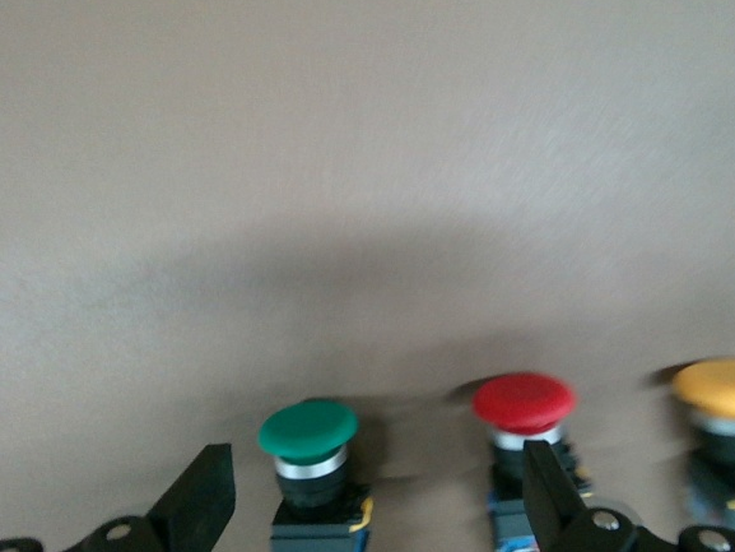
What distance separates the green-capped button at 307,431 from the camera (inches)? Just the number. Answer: 7.5
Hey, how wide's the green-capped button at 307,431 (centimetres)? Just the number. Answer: 3.7
